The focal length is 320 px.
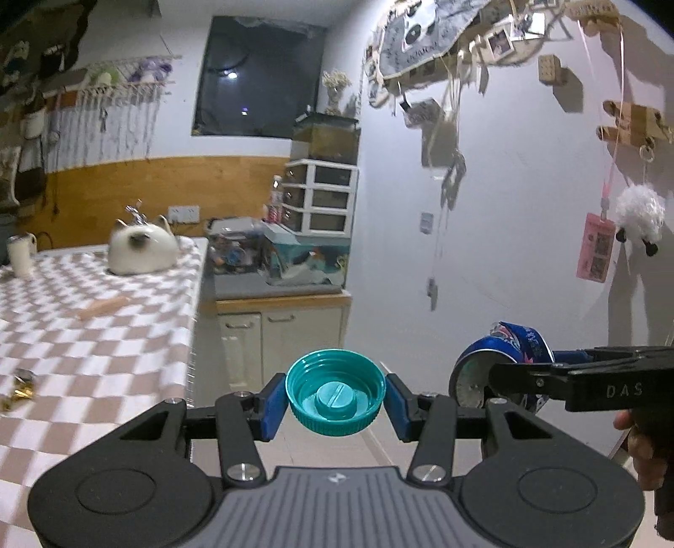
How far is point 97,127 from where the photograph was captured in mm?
1069

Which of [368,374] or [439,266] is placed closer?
[368,374]

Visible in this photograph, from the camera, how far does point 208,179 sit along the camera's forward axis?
4.699 ft

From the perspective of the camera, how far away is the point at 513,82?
0.455 meters

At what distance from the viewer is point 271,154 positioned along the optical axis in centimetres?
152.4

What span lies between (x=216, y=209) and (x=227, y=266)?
42.3 cm

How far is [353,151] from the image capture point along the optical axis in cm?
113.1

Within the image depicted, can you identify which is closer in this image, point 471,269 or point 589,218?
point 589,218

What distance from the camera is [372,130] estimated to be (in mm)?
1028

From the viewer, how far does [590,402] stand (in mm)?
101

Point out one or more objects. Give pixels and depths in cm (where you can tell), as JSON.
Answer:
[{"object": "white cat-shaped ornament", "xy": [141, 246], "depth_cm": 56.8}, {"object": "checked table", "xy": [84, 337], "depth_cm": 32.3}, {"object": "can", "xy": [499, 357], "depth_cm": 16.5}, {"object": "cup", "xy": [19, 253]}, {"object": "small gold wrapper", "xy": [19, 385]}, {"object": "teal bottle cap", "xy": [335, 392], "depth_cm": 14.0}]

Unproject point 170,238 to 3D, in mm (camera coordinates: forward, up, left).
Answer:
(620, 153, 369)

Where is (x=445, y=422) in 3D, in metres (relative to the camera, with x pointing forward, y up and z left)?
(0.083, -0.033, -0.031)

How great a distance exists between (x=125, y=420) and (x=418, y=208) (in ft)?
2.726

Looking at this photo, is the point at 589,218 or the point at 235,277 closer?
the point at 589,218

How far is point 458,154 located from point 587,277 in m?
0.443

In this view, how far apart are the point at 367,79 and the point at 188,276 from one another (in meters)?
1.028

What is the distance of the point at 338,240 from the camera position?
122.7 cm
